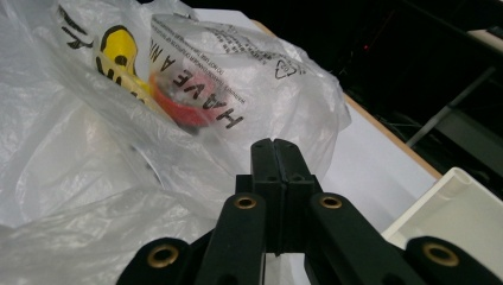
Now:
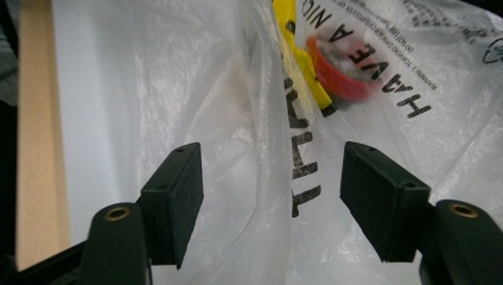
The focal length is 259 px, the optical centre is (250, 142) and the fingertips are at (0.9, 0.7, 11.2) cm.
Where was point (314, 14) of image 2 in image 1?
[153, 51]
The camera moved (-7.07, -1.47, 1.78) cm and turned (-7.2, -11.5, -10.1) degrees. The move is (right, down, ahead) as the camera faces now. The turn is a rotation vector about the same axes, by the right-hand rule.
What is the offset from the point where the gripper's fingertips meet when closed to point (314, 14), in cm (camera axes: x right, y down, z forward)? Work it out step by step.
Same point in image 1: (153, 51)
Lens distortion: small
With the camera's turn undone = (153, 51) rotated by (7.2, 11.5, 10.1) degrees = (225, 6)
Parallax in x = 225 - 314 = -89 px
Pixels from centre = 225 - 250 = -25 px
Depth = (focal length * move right - pixels from centre * move ahead) / parallax = (259 * (-7.07) - (-25) * 1.78) / (-89) = (-1831.13 - (-44.5)) / (-89) = -1786.63 / (-89) = 20.1 cm
Right of the camera = (x - centre x) * depth / focal length = (314 - 250) * 20.1 / 259 = 5.0 cm
Down from the camera = (y - centre y) * depth / focal length = (14 - 142) * 20.1 / 259 = -9.9 cm
Offset = (right, down, depth) - fingertips = (5.0, -9.9, 20.1) - (0.9, 0.7, 11.2) = (4.1, -10.6, 8.9) cm
Between the fingers? no
